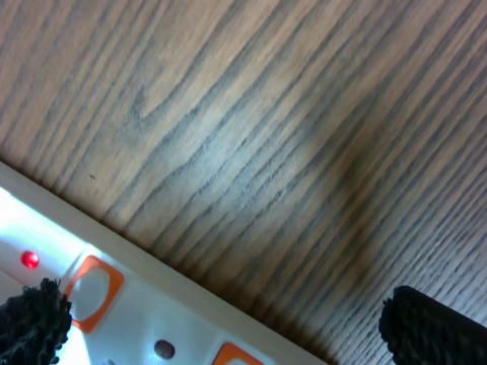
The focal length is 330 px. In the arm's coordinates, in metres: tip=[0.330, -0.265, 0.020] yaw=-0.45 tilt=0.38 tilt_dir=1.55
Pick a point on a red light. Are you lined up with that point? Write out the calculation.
Red light: pixel (28, 258)
Going straight down, the gripper lands at: (244, 268)
Error right in the image ≈ -0.070 m
Error up in the image ≈ 0.007 m
Image right, in the arm's axes = (cos(yaw), sin(yaw)) = (cos(-0.45), sin(-0.45)) = (0.900, -0.435)
Image up, in the arm's axes = (-sin(yaw), cos(yaw)) = (0.435, 0.900)
Move = error right · image right + error up · image up = -0.070 · (0.900, -0.435) + 0.007 · (0.435, 0.900) = (-0.060, 0.037) m
New position = tip + move = (0.330, -0.265) + (-0.060, 0.037) = (0.270, -0.228) m
Distance to move = √((-0.060)² + 0.037²) = 0.070 m
Lined up (within 0.02 m)? 0.070 ≥ 0.02, so no
